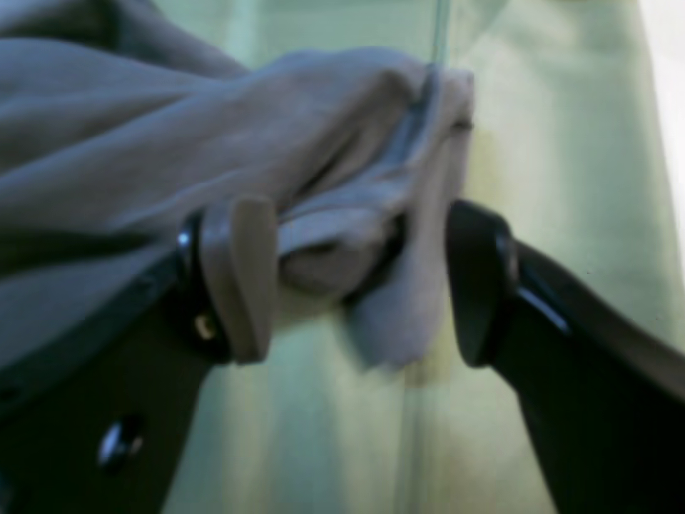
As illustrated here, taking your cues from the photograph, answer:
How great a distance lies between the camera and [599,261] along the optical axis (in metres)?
0.241

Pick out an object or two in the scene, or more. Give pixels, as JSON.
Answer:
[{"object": "t-shirt", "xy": [344, 215]}]

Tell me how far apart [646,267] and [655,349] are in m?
0.232

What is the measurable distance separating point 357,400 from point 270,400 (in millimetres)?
44

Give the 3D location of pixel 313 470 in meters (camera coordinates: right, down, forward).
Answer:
(-0.014, 0.106, 0.193)

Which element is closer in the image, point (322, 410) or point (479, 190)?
point (322, 410)

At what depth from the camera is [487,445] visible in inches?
8.07

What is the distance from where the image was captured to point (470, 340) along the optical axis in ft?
0.309

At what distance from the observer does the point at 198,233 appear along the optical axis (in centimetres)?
8.4

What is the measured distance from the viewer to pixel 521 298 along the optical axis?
78mm

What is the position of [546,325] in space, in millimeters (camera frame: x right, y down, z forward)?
(38, 13, 72)

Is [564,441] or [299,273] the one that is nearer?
[564,441]

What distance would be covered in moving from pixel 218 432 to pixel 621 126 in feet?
1.073

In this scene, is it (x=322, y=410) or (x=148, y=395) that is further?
(x=322, y=410)

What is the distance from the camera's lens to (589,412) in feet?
0.207

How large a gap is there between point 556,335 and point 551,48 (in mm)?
300

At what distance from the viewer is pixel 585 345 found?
63mm

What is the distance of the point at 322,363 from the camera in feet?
0.678
